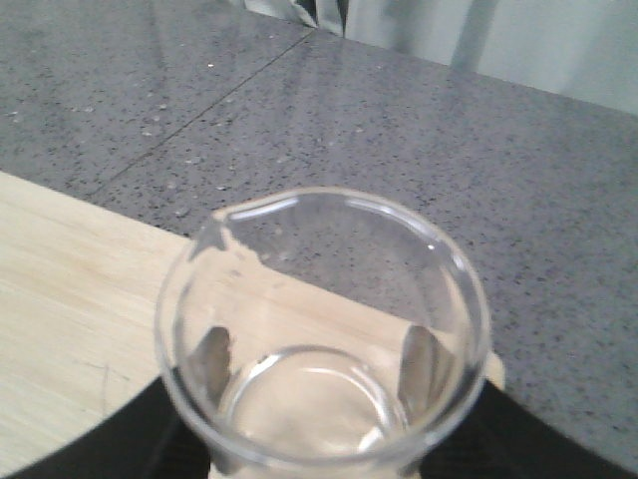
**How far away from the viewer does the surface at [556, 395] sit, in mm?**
~197 mm

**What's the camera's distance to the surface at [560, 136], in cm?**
~37.0 cm

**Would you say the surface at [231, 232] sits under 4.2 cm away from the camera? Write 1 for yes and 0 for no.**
0

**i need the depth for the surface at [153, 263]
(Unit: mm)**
~199 mm

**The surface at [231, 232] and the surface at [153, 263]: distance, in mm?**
~110 mm

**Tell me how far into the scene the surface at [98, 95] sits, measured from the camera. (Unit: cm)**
~33.5 cm

